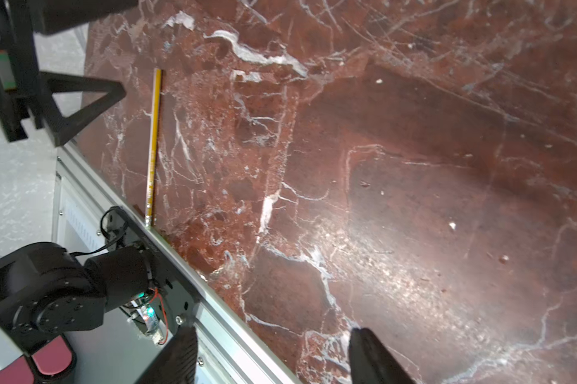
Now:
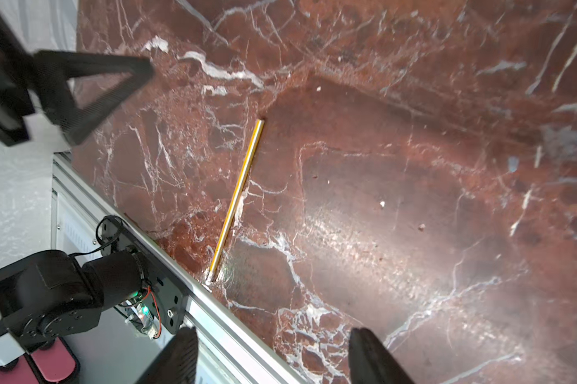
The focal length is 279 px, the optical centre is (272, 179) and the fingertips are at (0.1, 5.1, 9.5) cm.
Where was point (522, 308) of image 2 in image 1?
out of view
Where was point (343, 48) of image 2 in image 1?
[417, 33]
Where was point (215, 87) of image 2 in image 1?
[247, 73]
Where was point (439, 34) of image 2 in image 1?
[556, 20]
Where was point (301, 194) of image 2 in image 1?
[346, 204]
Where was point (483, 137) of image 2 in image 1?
out of view
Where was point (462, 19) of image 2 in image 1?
out of view
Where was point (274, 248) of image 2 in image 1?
[306, 263]
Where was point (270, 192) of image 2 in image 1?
[306, 198]
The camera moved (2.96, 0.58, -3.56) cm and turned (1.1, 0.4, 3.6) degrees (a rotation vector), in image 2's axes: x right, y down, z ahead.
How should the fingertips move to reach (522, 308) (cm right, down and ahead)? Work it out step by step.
Same point in image 1: out of view, so can't triangulate
Depth by eye: about 16.9 cm
Right of the camera: about 15.2 cm
Down from the camera: about 7.3 cm
Offset = (right, down, depth) - fingertips = (15.2, 7.3, 16.9) - (0.1, 5.1, 9.5) = (15.1, 2.2, 7.4) cm
Between the fingers? no
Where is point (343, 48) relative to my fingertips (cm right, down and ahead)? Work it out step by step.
Same point in image 1: (417, 33)
Lens distortion: small
Corrected for the turn = (417, 33) rotated by (-1.1, -0.4, -3.6) degrees = (404, 32)
Disparity in x = 404 - 343 = 61 px
Pixels from centre = 404 - 272 = 132 px
Depth = (focal length * move right - pixels from centre * move ahead) / disparity = (279 * 2.96 - 132 * (-3.56)) / 61 = (825.84 - (-469.92)) / 61 = 1295.76 / 61 = 21.2 cm
Right of the camera: about 5.4 cm
Down from the camera: about -9.3 cm
Offset = (right, down, depth) - fingertips = (5.4, -9.3, 21.2) - (0.1, 5.1, 9.5) = (5.3, -14.4, 11.7) cm
Between the fingers? no
